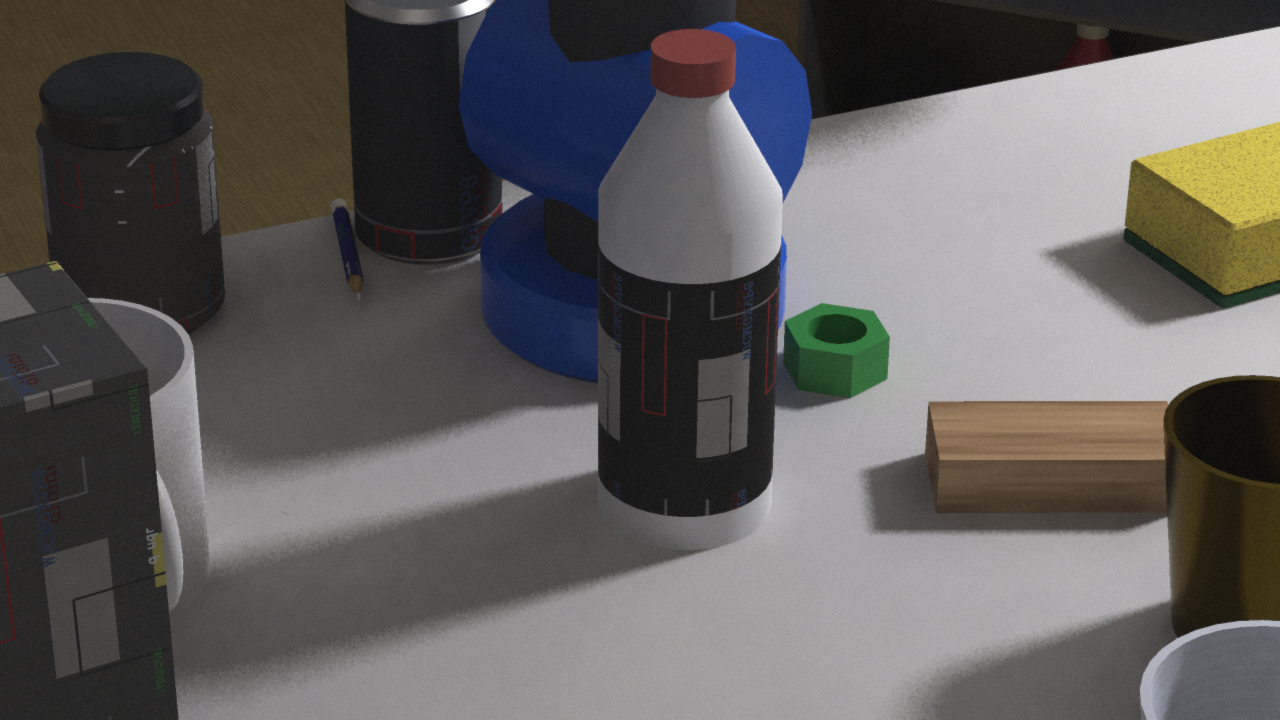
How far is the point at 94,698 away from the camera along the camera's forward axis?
87.4 centimetres

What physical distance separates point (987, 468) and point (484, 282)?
24.0 centimetres

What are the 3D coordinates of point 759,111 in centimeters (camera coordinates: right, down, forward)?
(4.8, -10.0, 118.1)

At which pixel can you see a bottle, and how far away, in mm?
(688, 311), 1051 mm

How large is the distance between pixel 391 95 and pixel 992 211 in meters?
0.286

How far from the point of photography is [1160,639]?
1.057m

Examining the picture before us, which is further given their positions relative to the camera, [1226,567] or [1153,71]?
[1153,71]

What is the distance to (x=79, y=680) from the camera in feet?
2.849

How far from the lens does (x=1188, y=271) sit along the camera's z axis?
1.282m

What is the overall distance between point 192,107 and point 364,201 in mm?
118

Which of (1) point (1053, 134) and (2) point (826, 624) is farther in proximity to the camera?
(1) point (1053, 134)

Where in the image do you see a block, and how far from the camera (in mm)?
[1047, 456], 1117 mm

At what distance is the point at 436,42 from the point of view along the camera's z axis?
1.236m

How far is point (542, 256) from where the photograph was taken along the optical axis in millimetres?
1228

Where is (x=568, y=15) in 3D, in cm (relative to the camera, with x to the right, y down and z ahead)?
(-2.8, -13.7, 116.6)

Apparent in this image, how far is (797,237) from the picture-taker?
131.9 centimetres

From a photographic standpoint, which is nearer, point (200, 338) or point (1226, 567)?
point (1226, 567)

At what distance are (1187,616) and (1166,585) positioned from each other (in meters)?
0.043

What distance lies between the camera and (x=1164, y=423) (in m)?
1.024
